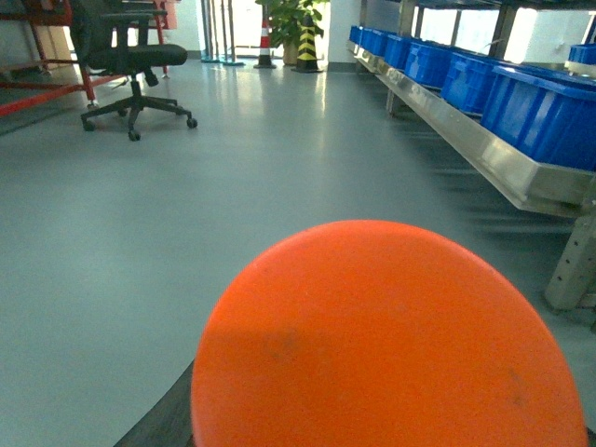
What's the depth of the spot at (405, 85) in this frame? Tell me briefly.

I'd estimate 180.4 cm.

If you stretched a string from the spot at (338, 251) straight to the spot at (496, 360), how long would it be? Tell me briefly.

The distance is about 3.7 cm.

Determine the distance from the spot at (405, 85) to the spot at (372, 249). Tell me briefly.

That's roughly 192.4 cm.

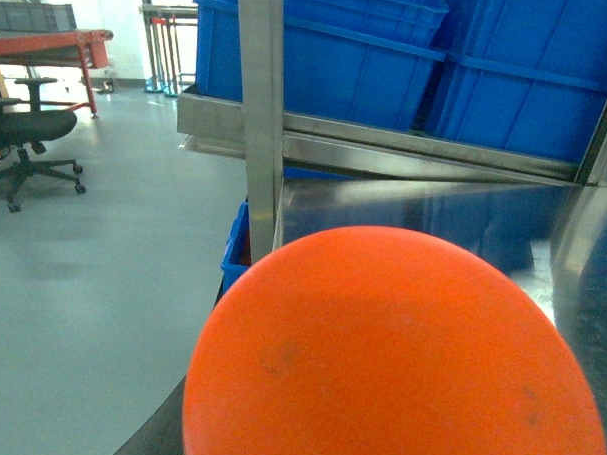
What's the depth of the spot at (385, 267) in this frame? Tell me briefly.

I'd estimate 7.2 cm.

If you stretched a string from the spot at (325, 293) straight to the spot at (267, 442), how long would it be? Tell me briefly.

The distance is about 2.5 cm.

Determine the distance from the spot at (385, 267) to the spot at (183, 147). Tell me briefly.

That's roughly 79.3 cm.

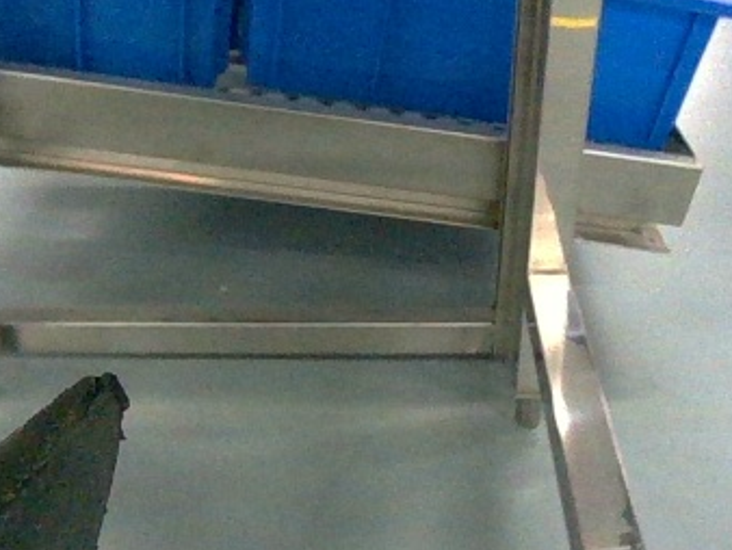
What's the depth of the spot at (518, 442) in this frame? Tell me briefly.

I'd estimate 89.6 cm.

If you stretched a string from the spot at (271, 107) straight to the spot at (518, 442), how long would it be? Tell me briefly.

The distance is about 41.9 cm.

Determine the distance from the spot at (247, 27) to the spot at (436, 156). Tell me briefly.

That's roughly 22.6 cm.

